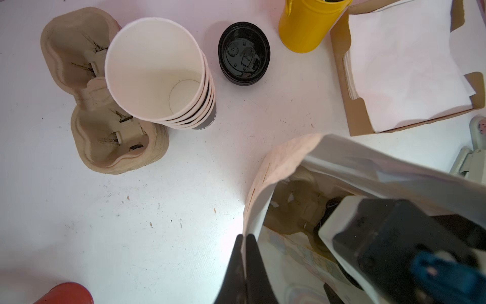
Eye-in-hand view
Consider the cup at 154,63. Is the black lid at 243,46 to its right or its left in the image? Right
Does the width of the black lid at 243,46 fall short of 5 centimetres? No
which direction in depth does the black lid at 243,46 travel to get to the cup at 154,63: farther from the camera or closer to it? Closer
